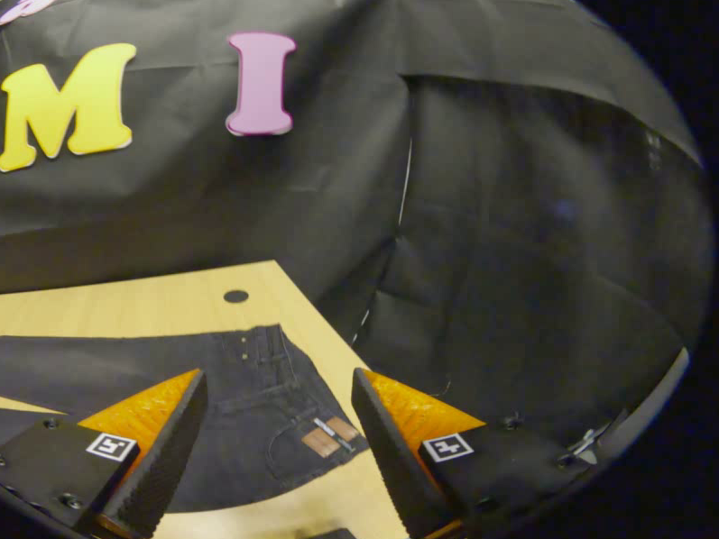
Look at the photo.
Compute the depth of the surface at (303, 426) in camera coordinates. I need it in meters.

0.307

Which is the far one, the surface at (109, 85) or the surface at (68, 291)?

surface at (68, 291)

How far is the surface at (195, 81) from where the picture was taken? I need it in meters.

0.447

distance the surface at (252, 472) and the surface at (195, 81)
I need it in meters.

0.816

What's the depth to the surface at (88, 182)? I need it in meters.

0.392

